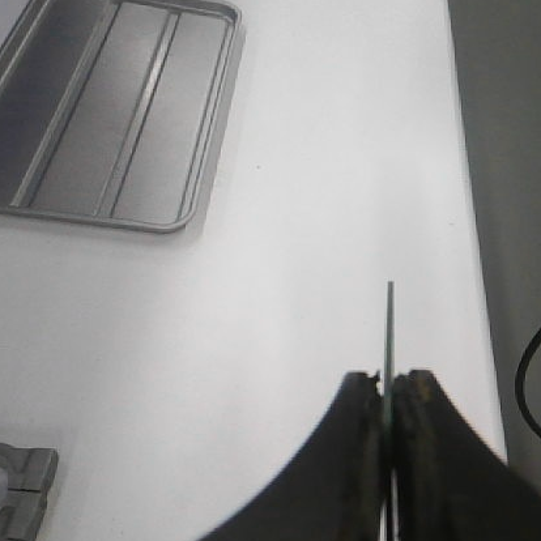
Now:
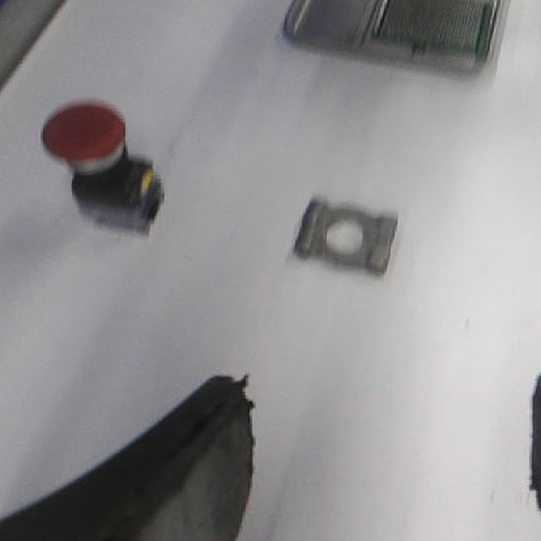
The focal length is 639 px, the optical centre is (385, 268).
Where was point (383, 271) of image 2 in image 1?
[30, 539]
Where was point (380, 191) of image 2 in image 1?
[40, 408]
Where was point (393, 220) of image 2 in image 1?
[51, 454]
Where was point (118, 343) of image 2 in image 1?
out of view
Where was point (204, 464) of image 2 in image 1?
on the gripper
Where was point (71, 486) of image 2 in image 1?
on the gripper
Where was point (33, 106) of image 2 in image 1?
out of view
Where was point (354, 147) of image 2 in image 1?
[6, 347]
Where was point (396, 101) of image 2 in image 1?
[72, 275]
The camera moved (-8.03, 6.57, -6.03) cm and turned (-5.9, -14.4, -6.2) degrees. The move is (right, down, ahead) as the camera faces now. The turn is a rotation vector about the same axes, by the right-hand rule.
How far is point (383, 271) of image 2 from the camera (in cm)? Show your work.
In image 1: (30, 539)
Lens distortion: small
With the camera's turn undone = (30, 539) rotated by (5.9, 14.4, 6.2) degrees = (206, 416)
Disparity in x = 206 - 383 = -177 px
Pixels from centre = 206 - 385 = -179 px
Depth = (focal length * move right - pixels from centre * move ahead) / disparity = (639 * (-8.03) - (-179) * (-6.03)) / (-177) = (-5131.17 - 1079.37) / (-177) = -6210.54 / (-177) = 35.1 cm
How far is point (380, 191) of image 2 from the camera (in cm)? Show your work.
In image 1: (40, 408)
Lens distortion: small
With the camera's turn undone = (40, 408) rotated by (5.9, 14.4, 6.2) degrees = (221, 305)
Disparity in x = 221 - 380 = -159 px
Pixels from centre = 221 - 385 = -164 px
Depth = (focal length * move right - pixels from centre * move ahead) / disparity = (639 * (-8.03) - (-164) * (-6.03)) / (-159) = (-5131.17 - 988.92) / (-159) = -6120.09 / (-159) = 38.5 cm
